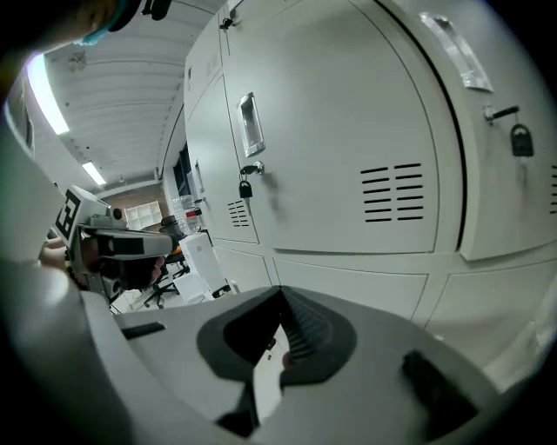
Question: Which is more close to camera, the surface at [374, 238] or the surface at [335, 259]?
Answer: surface at [374, 238]

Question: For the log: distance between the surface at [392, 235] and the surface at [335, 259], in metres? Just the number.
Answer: 0.08

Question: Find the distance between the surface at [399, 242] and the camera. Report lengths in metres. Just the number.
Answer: 0.12

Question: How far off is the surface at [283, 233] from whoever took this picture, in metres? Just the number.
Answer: 0.22

